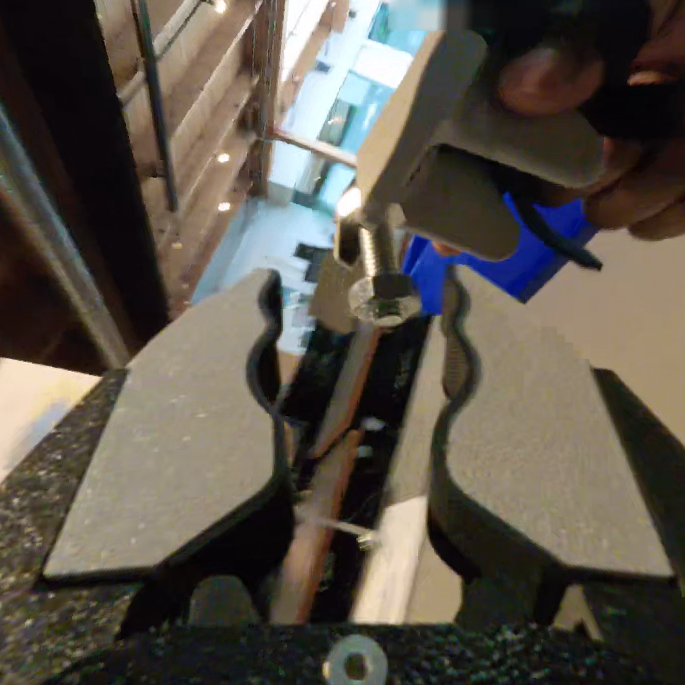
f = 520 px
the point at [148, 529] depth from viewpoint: 6.9 cm
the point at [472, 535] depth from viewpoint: 7.0 cm
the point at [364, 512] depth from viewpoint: 175.9 cm
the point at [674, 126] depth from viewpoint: 15.2 cm
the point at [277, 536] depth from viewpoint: 7.5 cm
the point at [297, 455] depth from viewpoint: 247.5 cm
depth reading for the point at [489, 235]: 17.5 cm
